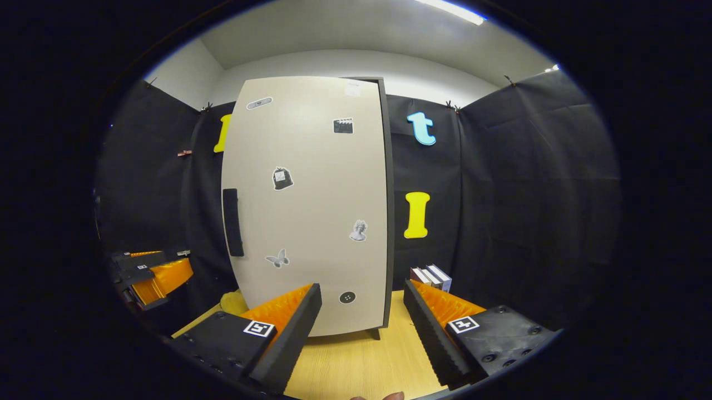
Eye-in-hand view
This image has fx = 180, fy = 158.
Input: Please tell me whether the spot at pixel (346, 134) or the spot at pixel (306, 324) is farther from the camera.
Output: the spot at pixel (346, 134)
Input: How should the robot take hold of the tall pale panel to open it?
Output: Grip the dark handle and pull gently
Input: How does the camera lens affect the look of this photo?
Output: Fisheye distortion with dark, rounded edges
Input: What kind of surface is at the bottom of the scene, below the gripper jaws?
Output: It is a light, yellowish wood-look surface.
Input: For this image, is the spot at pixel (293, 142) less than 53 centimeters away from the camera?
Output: yep
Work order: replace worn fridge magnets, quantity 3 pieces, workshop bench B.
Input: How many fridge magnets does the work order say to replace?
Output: The work order says to replace 3 pieces.
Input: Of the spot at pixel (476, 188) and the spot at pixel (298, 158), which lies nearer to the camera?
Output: the spot at pixel (298, 158)
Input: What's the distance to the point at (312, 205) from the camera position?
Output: 30.3 centimeters
